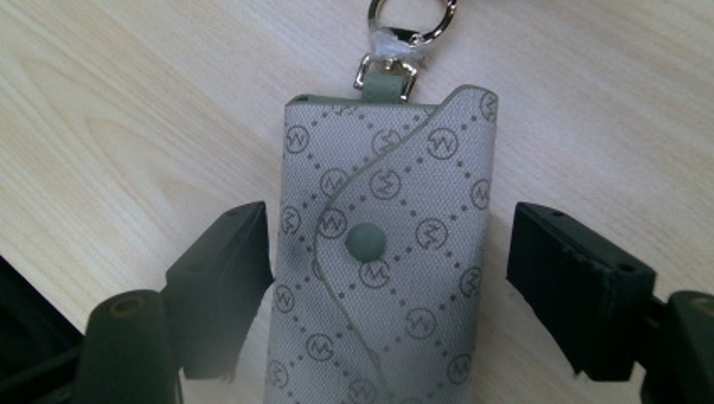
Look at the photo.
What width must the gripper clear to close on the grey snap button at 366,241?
The grey snap button at 366,241 is approximately 1.0 centimetres in width.
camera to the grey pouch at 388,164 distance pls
The grey pouch at 388,164 is at a depth of 9.8 centimetres.
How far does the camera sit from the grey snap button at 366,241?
The camera is separated from the grey snap button at 366,241 by 9.8 centimetres.
